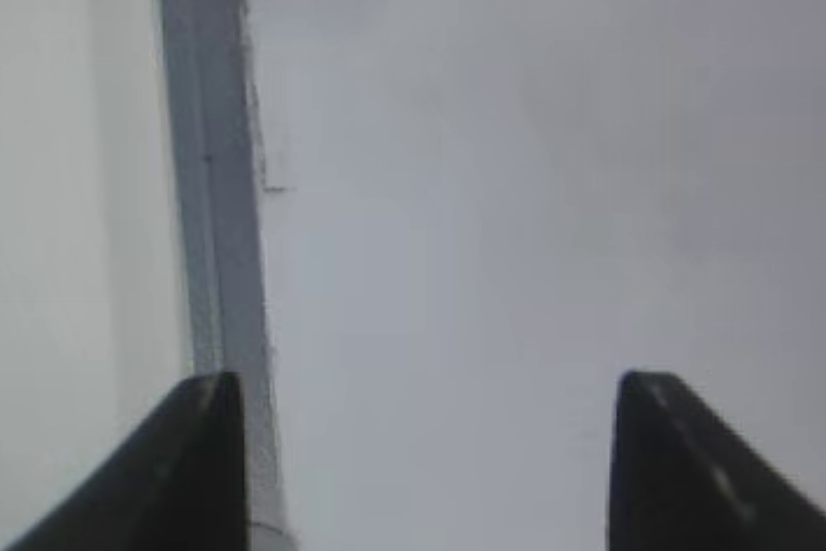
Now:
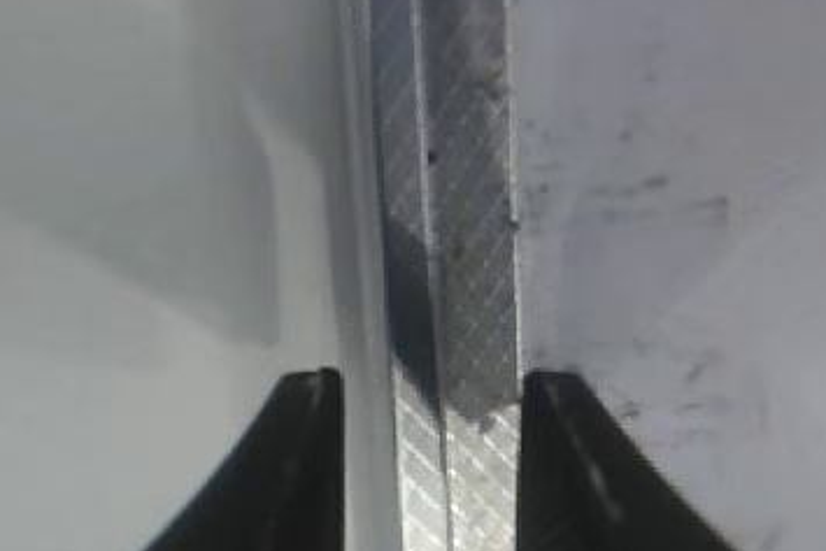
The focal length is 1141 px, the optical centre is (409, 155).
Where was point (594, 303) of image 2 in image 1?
out of view
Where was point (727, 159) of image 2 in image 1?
out of view
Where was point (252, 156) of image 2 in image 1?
out of view
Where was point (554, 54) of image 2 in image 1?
out of view
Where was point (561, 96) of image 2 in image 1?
out of view
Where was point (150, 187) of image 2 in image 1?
out of view
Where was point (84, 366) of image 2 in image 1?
out of view
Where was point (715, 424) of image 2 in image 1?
out of view
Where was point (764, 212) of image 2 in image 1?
out of view
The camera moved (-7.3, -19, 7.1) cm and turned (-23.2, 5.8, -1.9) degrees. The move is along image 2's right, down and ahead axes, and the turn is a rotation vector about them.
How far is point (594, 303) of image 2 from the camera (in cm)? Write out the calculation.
Same point in image 1: out of view, so can't triangulate
Depth ~ 13.3 cm
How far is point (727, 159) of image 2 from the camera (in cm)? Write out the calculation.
Same point in image 1: out of view, so can't triangulate
Depth ~ 13.2 cm
